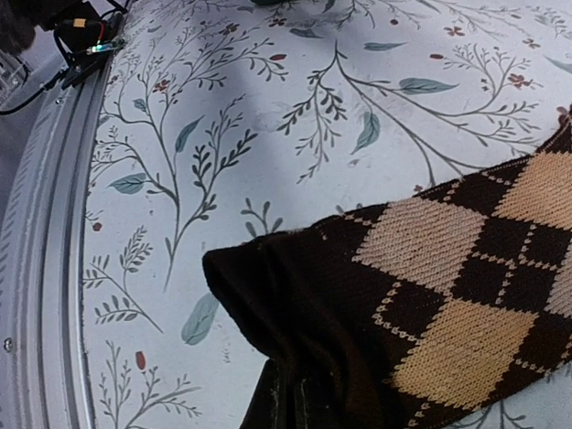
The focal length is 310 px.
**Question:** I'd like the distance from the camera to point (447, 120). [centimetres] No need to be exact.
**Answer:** Depth: 13 centimetres.

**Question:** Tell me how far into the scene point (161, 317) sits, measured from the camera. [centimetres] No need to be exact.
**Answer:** The depth is 12 centimetres.

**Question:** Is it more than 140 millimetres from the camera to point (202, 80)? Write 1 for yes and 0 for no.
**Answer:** 1

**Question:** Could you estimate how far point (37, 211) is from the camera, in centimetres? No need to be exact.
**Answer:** 19 centimetres or so.

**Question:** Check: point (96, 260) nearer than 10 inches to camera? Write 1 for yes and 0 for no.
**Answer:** 1

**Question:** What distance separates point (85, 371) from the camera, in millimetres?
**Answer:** 119 millimetres from the camera.

